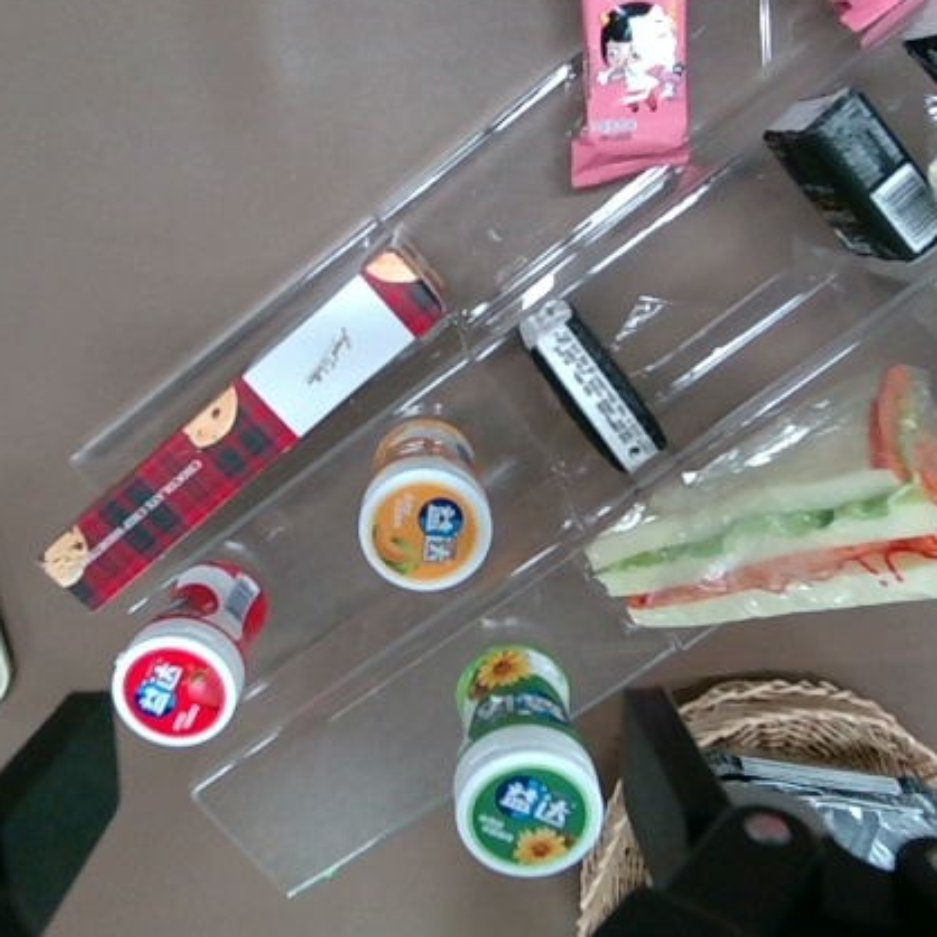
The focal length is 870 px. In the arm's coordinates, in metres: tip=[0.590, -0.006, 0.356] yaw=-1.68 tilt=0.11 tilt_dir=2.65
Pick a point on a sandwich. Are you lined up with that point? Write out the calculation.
Sandwich: pixel (837, 509)
Where the gripper would land: (441, 353)
Offset right in the picture ≈ 0.135 m
Offset up in the picture ≈ -0.012 m
Picture right, in the arm's axes = (cos(yaw), sin(yaw)) = (cos(-1.68), sin(-1.68)) = (-0.109, -0.994)
Picture up, in the arm's axes = (-sin(yaw), cos(yaw)) = (0.994, -0.109)
Move = offset right × picture right + offset up × picture up = 0.135 × (-0.109, -0.994) + (-0.012) × (0.994, -0.109) = (-0.027, -0.133) m
New position = tip + move = (0.590, -0.006) + (-0.027, -0.133) = (0.563, -0.139) m
Length of the move = √((-0.027)² + (-0.133)²) = 0.136 m
Lined up (within 0.02 m)? 0.136 ≥ 0.02, so no
